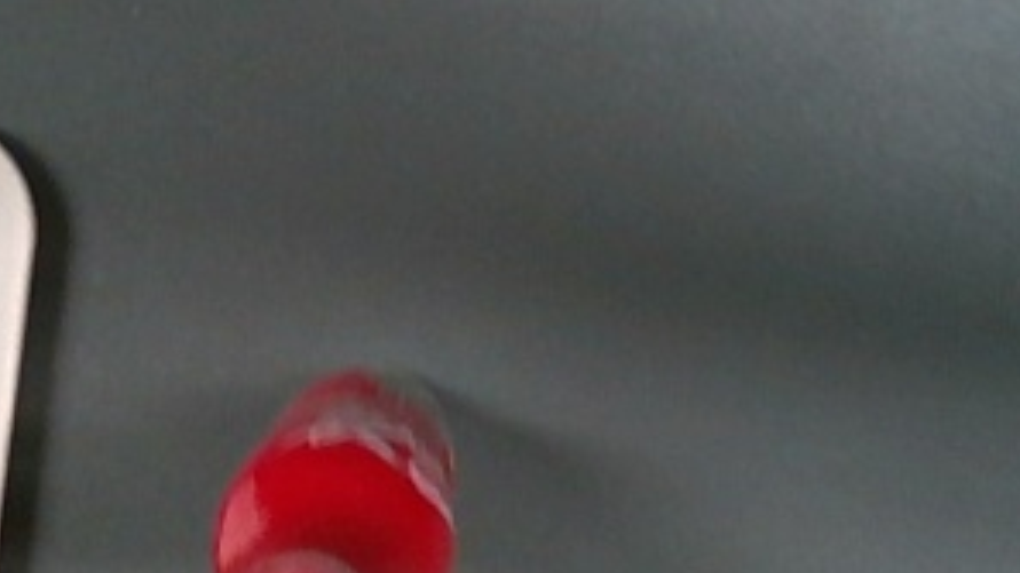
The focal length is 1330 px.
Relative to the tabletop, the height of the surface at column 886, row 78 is 0mm.
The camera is 390mm above the tabletop.
